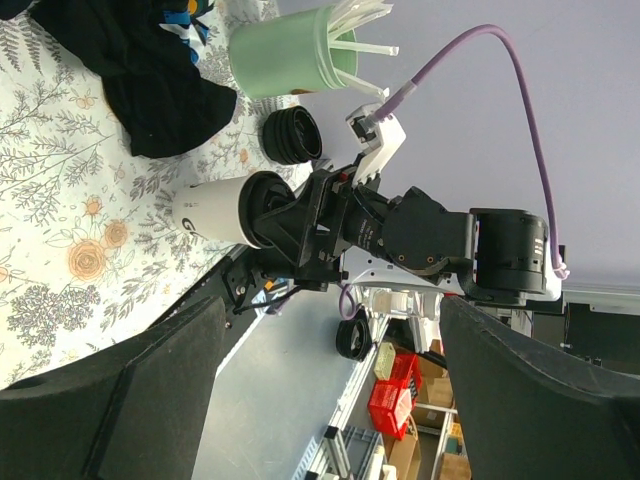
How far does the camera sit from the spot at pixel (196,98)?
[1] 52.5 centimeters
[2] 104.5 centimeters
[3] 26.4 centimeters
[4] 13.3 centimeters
[1]
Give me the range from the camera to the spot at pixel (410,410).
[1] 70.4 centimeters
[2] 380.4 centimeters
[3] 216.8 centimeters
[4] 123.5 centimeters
[2]
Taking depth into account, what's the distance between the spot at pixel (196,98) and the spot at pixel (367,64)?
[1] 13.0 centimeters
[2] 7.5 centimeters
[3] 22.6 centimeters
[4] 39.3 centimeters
[4]
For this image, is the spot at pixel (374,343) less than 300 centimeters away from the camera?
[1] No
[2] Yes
[2]
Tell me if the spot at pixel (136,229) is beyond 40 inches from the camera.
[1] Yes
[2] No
[2]
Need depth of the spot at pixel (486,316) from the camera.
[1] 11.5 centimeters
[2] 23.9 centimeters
[1]
